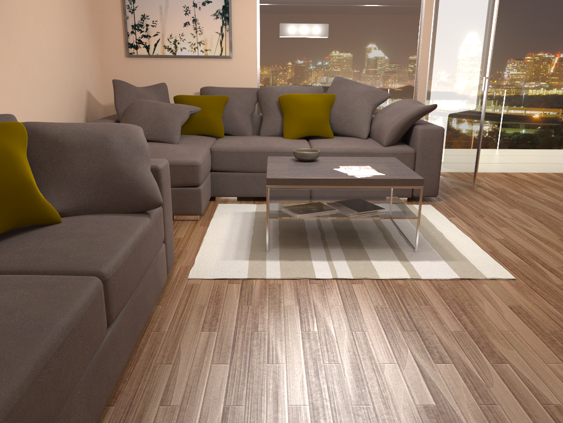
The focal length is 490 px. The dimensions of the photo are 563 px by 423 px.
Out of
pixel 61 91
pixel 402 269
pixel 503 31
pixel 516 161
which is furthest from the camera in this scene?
pixel 503 31

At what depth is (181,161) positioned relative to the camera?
13.6 ft

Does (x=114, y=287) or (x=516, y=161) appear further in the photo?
(x=516, y=161)

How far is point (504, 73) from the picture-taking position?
30.8 ft

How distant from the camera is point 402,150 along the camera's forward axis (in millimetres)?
4781

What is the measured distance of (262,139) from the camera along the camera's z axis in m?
5.07

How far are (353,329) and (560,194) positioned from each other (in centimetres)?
392

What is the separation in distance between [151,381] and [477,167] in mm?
4526

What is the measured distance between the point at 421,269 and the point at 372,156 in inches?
69.3

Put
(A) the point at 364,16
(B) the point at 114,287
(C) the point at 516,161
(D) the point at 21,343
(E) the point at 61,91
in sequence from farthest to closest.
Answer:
(C) the point at 516,161 > (A) the point at 364,16 > (E) the point at 61,91 > (B) the point at 114,287 > (D) the point at 21,343

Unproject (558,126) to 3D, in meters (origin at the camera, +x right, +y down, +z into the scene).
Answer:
(5.30, -1.63, 9.34)

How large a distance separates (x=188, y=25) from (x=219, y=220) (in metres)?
2.78

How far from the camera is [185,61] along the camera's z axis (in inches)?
232

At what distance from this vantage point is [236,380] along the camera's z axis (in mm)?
2112

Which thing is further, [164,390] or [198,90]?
[198,90]

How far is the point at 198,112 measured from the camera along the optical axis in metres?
5.35

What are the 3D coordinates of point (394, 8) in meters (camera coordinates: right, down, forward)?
(1.34, -2.41, 5.80)

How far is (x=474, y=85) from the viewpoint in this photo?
5.38 metres

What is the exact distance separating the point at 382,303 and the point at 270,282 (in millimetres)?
710

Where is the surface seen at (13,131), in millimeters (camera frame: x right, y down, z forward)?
(-1257, -372, 2286)

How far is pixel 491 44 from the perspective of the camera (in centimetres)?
511

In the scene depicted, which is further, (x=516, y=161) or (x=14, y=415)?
(x=516, y=161)

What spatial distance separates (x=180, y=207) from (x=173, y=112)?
1115mm
